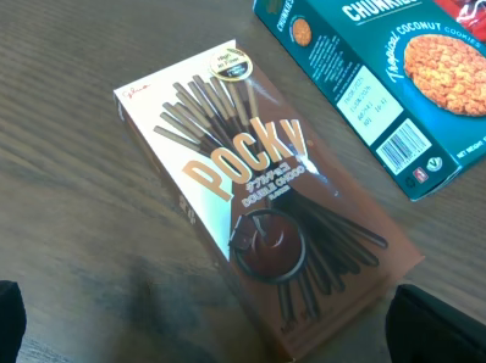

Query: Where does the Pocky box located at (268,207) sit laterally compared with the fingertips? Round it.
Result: 0.03m to the right
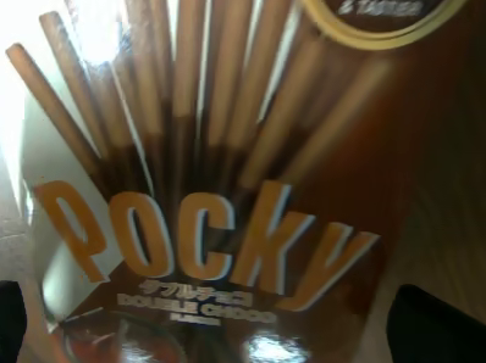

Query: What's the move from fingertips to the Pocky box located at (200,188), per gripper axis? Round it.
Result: 0.00m to the right, 0.04m up, 0.01m back
